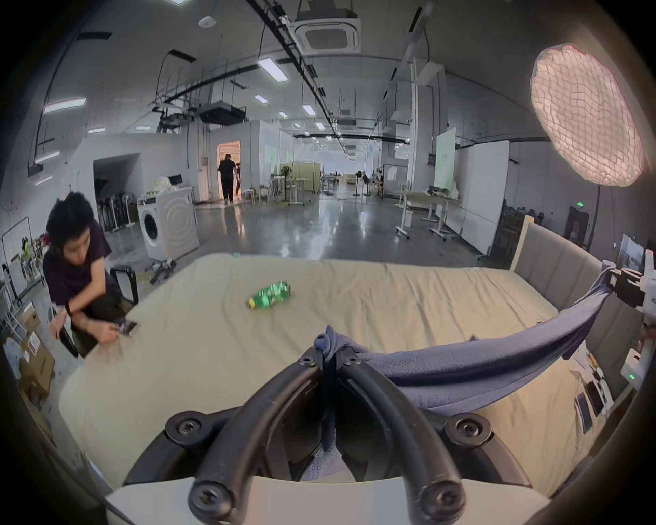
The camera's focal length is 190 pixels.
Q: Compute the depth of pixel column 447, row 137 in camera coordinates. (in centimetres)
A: Around 290.0 cm.
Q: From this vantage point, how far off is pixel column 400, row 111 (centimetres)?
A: Depth: 504.2 cm.
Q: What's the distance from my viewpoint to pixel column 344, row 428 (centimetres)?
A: Looks like 7.5 cm.
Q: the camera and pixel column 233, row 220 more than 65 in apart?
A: Yes.
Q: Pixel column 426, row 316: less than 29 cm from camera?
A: No.
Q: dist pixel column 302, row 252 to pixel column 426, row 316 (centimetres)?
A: About 189.6 cm, straight-line.
